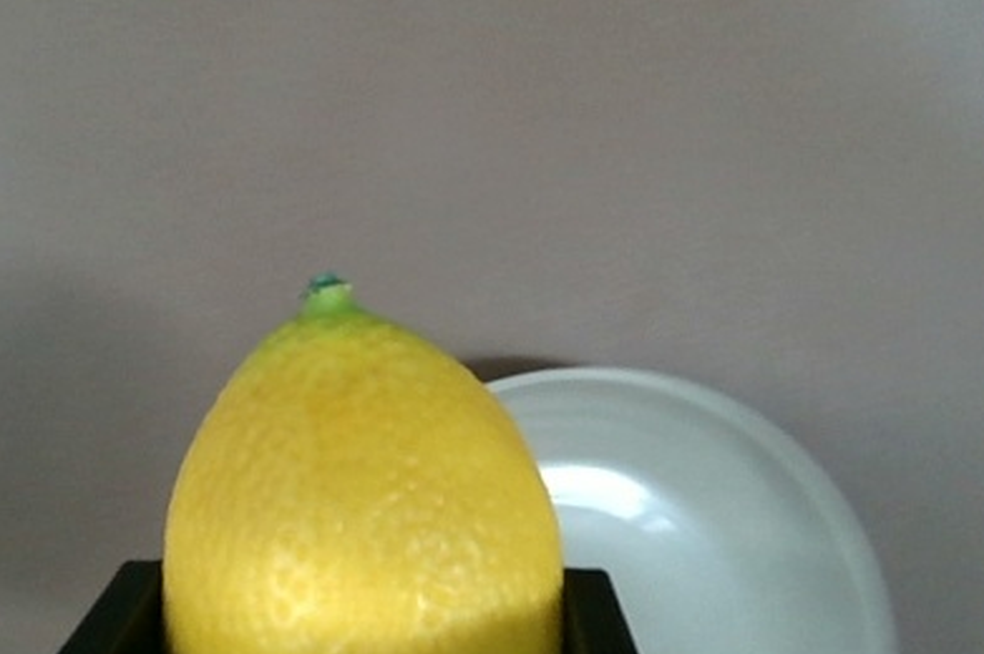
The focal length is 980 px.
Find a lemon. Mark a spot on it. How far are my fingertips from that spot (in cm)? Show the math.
Where the fingertips would meet: pixel (364, 638), depth ≈ 16.4 cm
Lemon: pixel (363, 559), depth ≈ 12.3 cm
Forward = object depth - fingertip depth = 12.3 - 16.4 = -4.1 cm
Right of the fingertips ≈ 0.3 cm
Down from the fingertips ≈ -2.6 cm
Straight-line distance = √(forward² + right² + down²) = √((-4.1)² + 0.3² + (-2.6)²) = 4.9 cm
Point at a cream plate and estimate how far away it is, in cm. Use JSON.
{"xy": [733, 549], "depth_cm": 29.9}
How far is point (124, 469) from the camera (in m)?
0.27
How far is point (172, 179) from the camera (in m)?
0.28
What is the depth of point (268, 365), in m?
0.14
